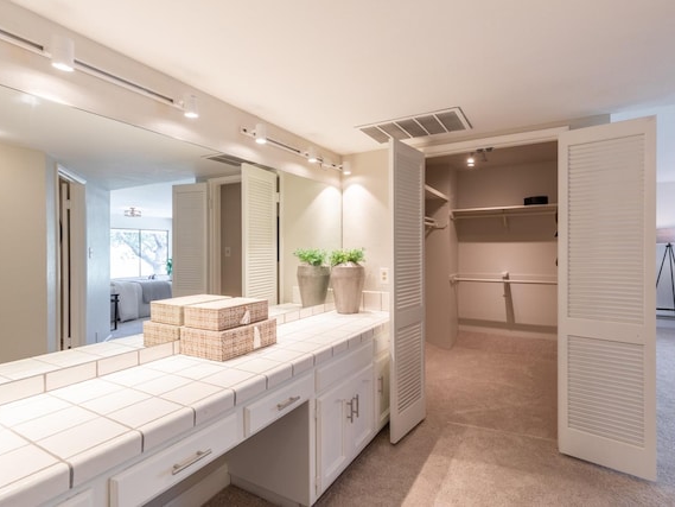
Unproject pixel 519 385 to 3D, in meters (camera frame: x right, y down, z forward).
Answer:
(1.71, 1.24, 3.26)

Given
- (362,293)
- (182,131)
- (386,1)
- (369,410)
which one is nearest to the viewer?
(386,1)

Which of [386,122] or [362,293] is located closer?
[386,122]

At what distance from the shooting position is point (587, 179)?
6.77 feet

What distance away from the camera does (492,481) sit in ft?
6.42

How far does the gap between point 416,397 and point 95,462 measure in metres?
2.08

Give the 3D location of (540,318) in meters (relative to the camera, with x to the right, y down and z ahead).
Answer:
(2.52, 0.81, 4.30)

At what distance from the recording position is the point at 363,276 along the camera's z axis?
2.79m

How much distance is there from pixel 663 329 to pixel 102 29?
732cm

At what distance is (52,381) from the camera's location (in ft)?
4.42

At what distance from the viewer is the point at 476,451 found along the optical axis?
225cm

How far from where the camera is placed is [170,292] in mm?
1905

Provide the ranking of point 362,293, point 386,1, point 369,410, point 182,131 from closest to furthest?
1. point 386,1
2. point 182,131
3. point 369,410
4. point 362,293

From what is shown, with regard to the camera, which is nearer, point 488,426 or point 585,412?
point 585,412

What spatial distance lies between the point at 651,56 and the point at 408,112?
1.20m

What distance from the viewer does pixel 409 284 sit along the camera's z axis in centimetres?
246

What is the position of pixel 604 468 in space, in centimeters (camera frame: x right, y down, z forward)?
(158, 127, 204)

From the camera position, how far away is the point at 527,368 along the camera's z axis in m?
3.67

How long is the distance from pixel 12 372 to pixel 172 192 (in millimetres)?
996

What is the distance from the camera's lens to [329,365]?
73.4 inches

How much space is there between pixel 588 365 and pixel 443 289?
2.15m

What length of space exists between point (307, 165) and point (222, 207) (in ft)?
3.00
